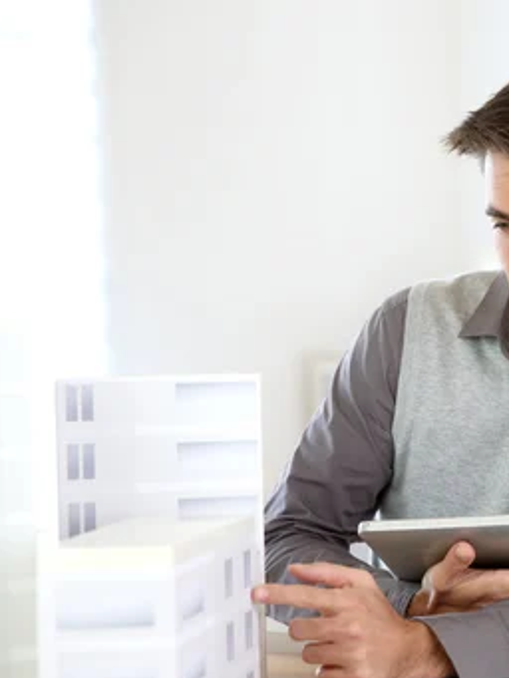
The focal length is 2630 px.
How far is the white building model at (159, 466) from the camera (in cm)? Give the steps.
Edge pixels: (55, 458), (263, 460)
Physical size ≈ 17.1 cm
Size in pixels = √((263 − 55)² + (460 − 458)²) = 208 px
Distance = focal length × physical size / size in pixels = 2630 × 17.1 / 208 = 216.2 cm
